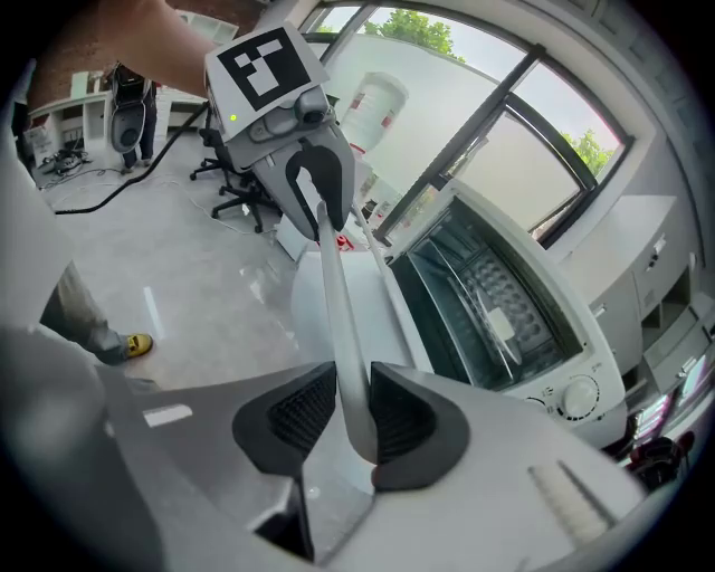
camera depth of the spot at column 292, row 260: 122.7 cm
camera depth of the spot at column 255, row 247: 112.4 cm
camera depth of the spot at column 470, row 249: 40.1 cm
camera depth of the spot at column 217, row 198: 118.7 cm
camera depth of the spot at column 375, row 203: 126.1 cm
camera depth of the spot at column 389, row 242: 138.7 cm
